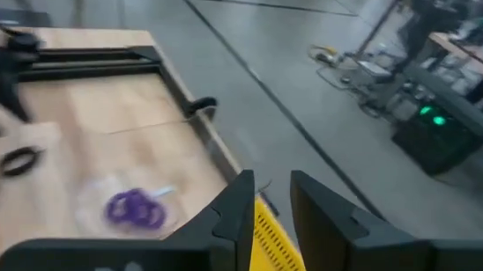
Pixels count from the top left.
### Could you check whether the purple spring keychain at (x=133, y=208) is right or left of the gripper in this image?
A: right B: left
B

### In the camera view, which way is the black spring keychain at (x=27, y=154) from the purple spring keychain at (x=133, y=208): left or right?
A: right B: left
B

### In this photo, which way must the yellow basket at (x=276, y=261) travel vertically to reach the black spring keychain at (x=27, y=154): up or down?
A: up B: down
A

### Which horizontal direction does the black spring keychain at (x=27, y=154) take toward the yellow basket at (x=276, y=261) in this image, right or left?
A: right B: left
A

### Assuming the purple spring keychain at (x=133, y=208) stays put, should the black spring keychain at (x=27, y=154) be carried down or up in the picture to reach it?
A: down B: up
A

